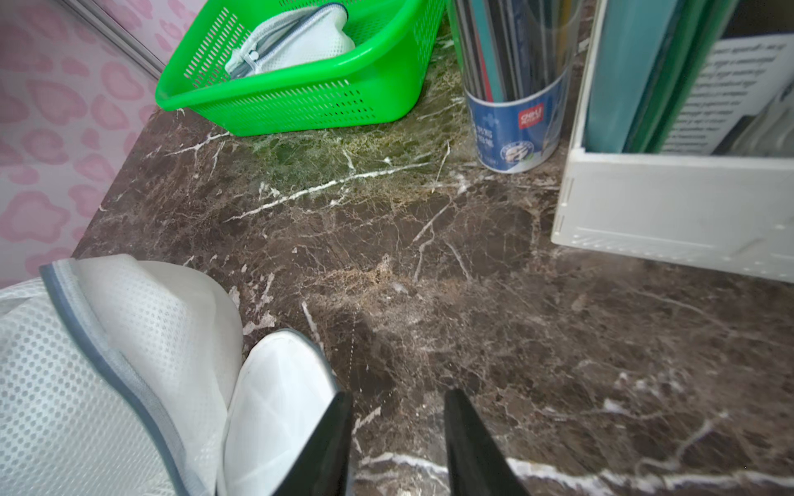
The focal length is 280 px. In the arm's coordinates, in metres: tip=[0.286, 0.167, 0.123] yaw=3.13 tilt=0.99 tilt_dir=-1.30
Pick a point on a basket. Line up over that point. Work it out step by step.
Basket: at (357, 88)
Spot straight below the gripper: (460, 404)
Gap right in the picture ≈ -0.056 m
Gap up in the picture ≈ 0.238 m
Picture right, in the arm's axes = (cos(yaw), sin(yaw)) = (cos(3.13), sin(3.13)) = (-1.000, 0.012)
Picture up, in the arm's axes = (-sin(yaw), cos(yaw)) = (-0.012, -1.000)
Move = gap right · picture right + gap up · picture up = -0.056 · (-1.000, 0.012) + 0.238 · (-0.012, -1.000) = (0.053, -0.239) m
Target = tip + move = (0.286, 0.167) + (0.053, -0.239) = (0.339, -0.072) m
Length of the move = √(0.053² + (-0.239)²) = 0.245 m
Lined up before the move (within 0.02 m)? 0.245 ≥ 0.02, so no
